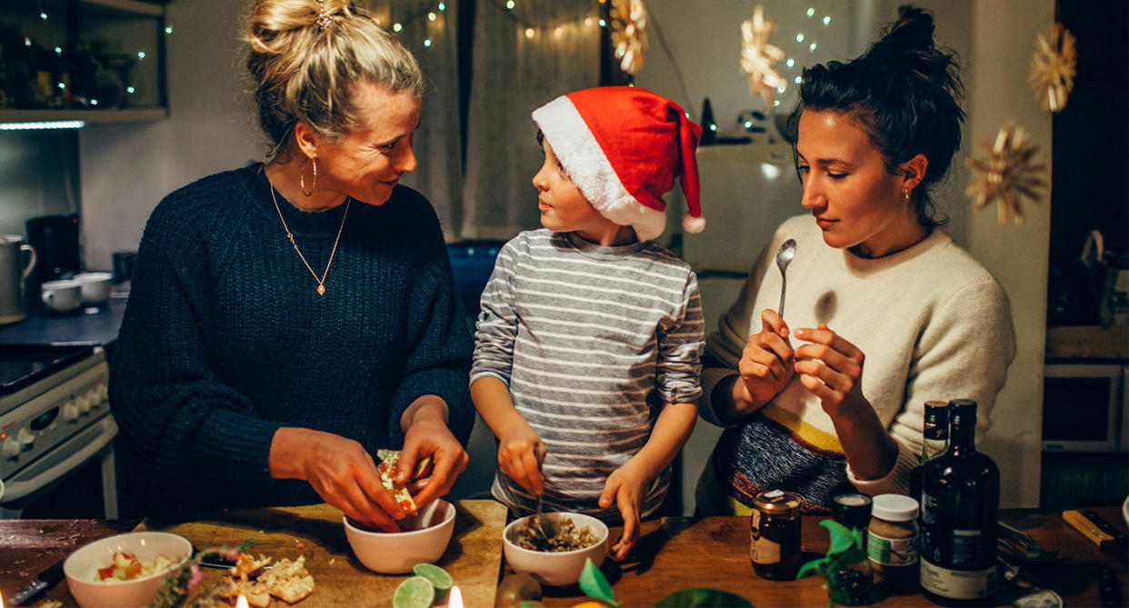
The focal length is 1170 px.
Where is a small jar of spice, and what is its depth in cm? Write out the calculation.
Location: (894, 539)
Opposite edges: (892, 494), (894, 585)
Apparent size = sqrt((894 - 892)^2 + (585 - 494)^2) = 91 px
Physical size ≈ 10.2 cm
Depth = focal length * physical size / apparent size = 1170 * 10.2 / 91 = 131.1 cm
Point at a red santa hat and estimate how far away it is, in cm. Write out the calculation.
Location: (625, 153)
Opposite edges: (555, 98), (704, 220)
Apparent size = sqrt((704 - 555)^2 + (220 - 98)^2) = 193 px
Physical size ≈ 25.1 cm
Depth = focal length * physical size / apparent size = 1170 * 25.1 / 193 = 152.2 cm
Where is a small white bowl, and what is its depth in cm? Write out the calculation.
Location: (404, 542)
Opposite edges: (354, 554), (454, 524)
Apparent size = sqrt((454 - 354)^2 + (554 - 524)^2) = 104 px
Physical size ≈ 11.8 cm
Depth = focal length * physical size / apparent size = 1170 * 11.8 / 104 = 132.8 cm
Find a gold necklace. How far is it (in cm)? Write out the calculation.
Location: (299, 252)
Opposite edges: (274, 186), (324, 294)
Apparent size = sqrt((324 - 274)^2 + (294 - 186)^2) = 119 px
Physical size ≈ 16.1 cm
Depth = focal length * physical size / apparent size = 1170 * 16.1 / 119 = 158.3 cm
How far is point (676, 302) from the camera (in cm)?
153.2
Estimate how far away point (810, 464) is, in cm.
158.9
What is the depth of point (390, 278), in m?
1.623
